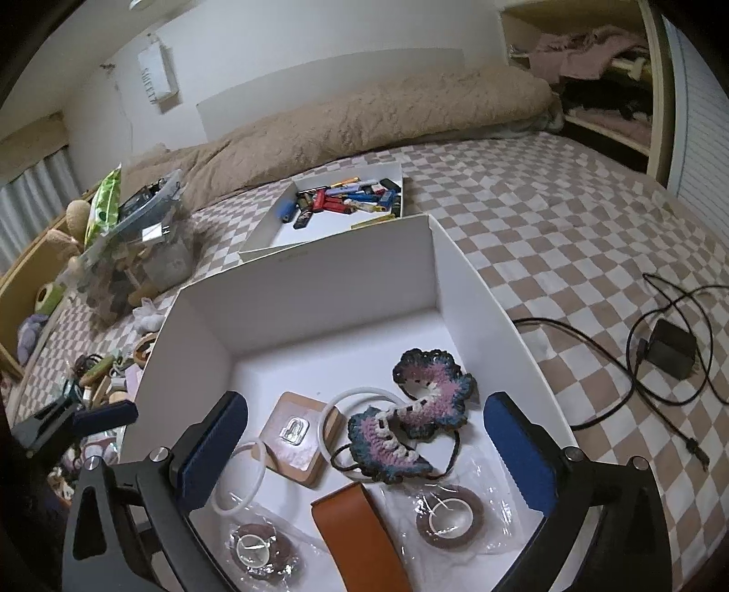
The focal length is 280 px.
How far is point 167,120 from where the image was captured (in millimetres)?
776

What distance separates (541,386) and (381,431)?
11.8 cm

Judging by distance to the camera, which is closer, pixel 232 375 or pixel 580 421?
pixel 580 421

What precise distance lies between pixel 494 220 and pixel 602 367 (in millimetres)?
292

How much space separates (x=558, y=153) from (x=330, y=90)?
0.865 meters

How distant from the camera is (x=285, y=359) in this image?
0.299 meters

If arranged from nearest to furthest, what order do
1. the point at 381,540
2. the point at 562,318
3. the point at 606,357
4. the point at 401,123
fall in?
the point at 381,540 → the point at 606,357 → the point at 562,318 → the point at 401,123

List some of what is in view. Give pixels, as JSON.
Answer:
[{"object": "clear bin", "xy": [136, 245]}]

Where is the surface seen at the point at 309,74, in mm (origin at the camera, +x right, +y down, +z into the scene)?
(-226, -941, 792)

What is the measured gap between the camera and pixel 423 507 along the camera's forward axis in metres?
0.152

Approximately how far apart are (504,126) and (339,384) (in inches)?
36.73

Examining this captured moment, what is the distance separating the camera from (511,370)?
141 millimetres

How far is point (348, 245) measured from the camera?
24.5 centimetres

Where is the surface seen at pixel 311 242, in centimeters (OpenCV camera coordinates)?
(-4.9, -6.3, 23.9)

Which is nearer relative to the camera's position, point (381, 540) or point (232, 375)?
point (381, 540)

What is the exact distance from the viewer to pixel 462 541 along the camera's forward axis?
12.6 cm

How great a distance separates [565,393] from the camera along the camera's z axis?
20.1cm

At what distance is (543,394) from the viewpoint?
0.107 metres
